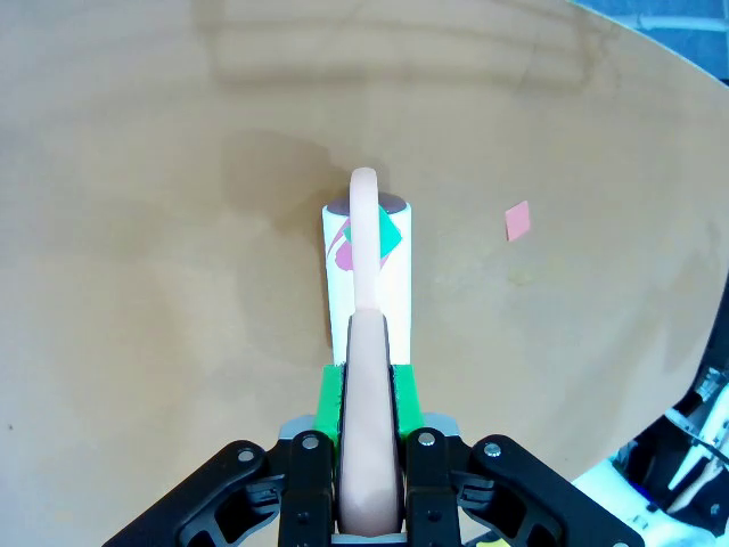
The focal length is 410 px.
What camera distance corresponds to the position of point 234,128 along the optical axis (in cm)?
19.0

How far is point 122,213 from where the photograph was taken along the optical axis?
0.181m

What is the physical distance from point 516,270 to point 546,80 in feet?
0.474

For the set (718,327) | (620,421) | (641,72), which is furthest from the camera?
(718,327)

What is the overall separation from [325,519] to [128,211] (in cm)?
17.1

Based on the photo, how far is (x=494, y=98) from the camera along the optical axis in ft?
0.792

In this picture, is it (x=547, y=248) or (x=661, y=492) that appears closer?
(x=547, y=248)

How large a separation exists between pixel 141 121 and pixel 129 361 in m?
0.132

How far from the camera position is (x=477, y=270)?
28.4 centimetres

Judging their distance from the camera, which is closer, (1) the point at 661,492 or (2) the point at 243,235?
(2) the point at 243,235

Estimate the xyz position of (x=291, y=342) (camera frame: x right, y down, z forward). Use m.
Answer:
(-0.044, 0.038, 0.245)

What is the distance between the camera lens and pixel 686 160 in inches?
14.42

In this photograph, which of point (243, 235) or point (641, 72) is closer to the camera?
point (243, 235)

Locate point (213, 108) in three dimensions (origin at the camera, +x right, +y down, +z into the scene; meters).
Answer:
(-0.074, -0.084, 0.182)

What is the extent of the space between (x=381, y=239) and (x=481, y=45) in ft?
0.501

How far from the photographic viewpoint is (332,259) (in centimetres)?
19.2

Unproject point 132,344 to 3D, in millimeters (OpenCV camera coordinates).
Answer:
(-130, 36, 205)

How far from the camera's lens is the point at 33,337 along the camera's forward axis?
0.178 metres

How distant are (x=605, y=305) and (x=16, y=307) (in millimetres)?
483

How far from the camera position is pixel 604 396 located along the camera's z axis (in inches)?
17.63

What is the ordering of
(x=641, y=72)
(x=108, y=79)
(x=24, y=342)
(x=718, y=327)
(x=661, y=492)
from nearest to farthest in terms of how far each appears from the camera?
(x=108, y=79) < (x=24, y=342) < (x=641, y=72) < (x=718, y=327) < (x=661, y=492)

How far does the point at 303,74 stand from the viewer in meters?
0.193

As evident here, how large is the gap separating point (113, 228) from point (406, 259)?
0.148 meters
